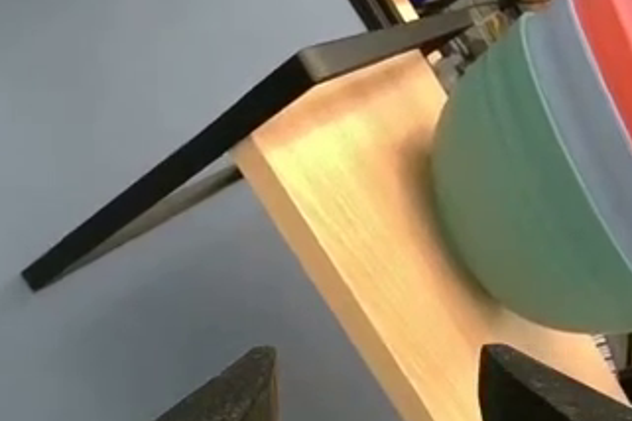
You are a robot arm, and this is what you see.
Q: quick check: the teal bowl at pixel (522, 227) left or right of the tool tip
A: right
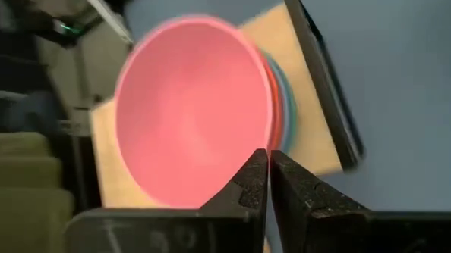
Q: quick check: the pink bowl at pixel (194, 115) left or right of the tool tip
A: left
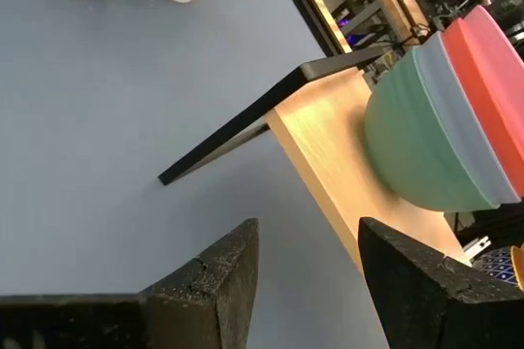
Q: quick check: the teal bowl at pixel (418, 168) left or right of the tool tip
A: right
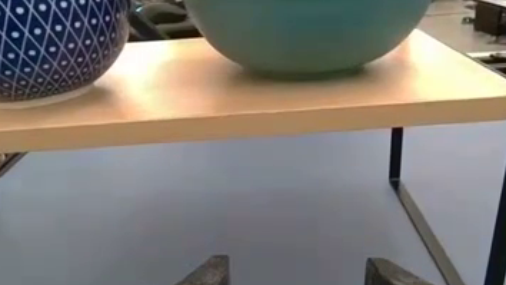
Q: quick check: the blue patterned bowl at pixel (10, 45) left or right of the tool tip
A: left
